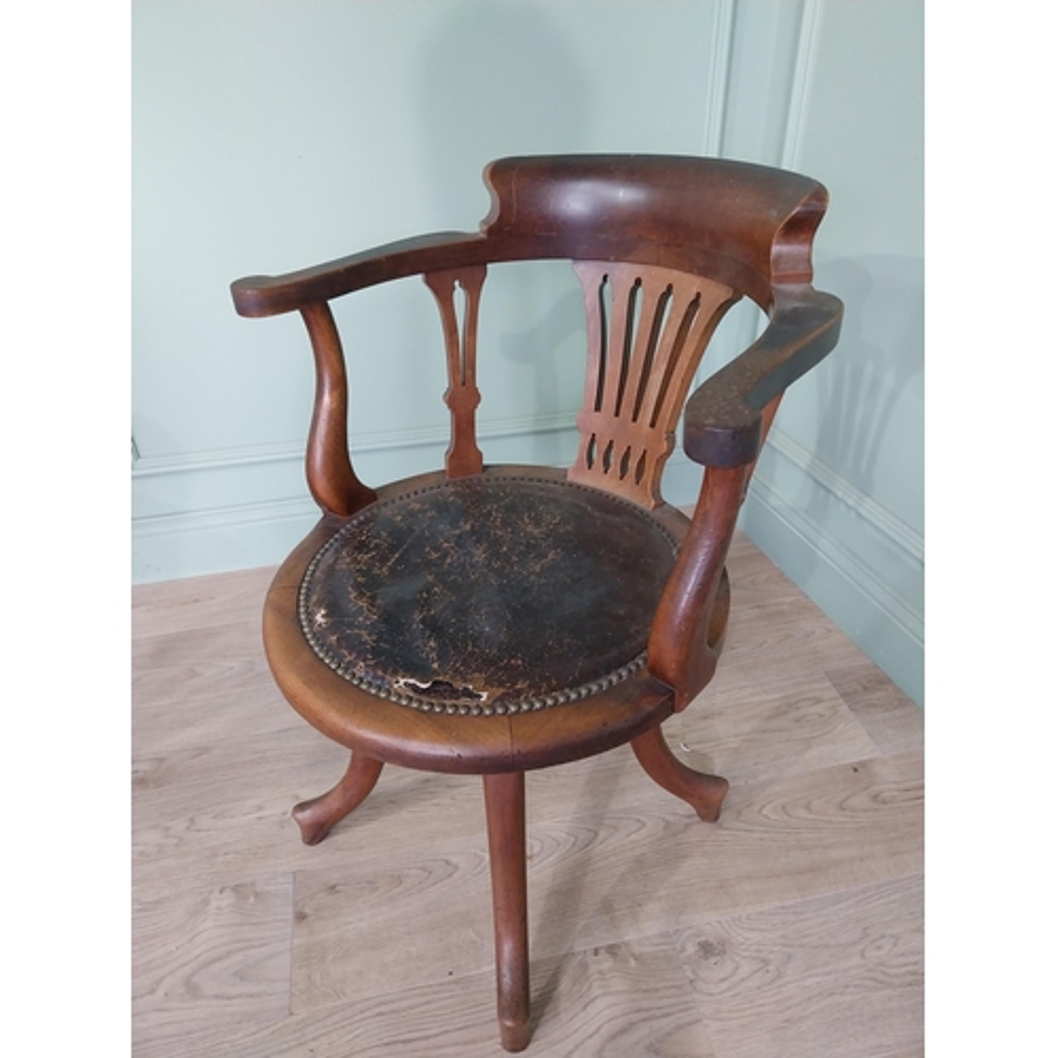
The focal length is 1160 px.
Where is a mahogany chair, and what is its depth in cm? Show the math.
Pixel: (549, 549)
Opposite edges: (504, 1044), (688, 161)
Apparent span = √((688 − 504)² + (1044 − 161)²) = 902 px
Actual span ≈ 88.0 cm
Distance = focal length × actual span / apparent span = 1160 × 88.0 / 902 = 113.2 cm
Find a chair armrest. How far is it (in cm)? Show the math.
Pixel: (728, 481)
Opposite edges: (673, 705), (792, 290)
Apparent span = √((792 − 673)² + (705 − 290)²) = 432 px
Actual span ≈ 35.2 cm
Distance = focal length × actual span / apparent span = 1160 × 35.2 / 432 = 94.5 cm
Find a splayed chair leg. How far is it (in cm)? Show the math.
Pixel: (508, 904)
Opposite edges: (504, 775), (515, 1050)
Apparent span = √((515 − 504)² + (1050 − 775)²) = 275 px
Actual span ≈ 27.1 cm
Distance = focal length × actual span / apparent span = 1160 × 27.1 / 275 = 114.3 cm
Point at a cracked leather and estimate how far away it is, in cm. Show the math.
Pixel: (487, 595)
Opposite edges: (301, 612), (669, 570)
Apparent span = √((669 − 301)² + (612 − 570)²) = 370 px
Actual span ≈ 35.6 cm
Distance = focal length × actual span / apparent span = 1160 × 35.6 / 370 = 111.6 cm
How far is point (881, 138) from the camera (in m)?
1.43
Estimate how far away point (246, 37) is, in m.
1.46
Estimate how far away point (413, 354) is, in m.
1.73
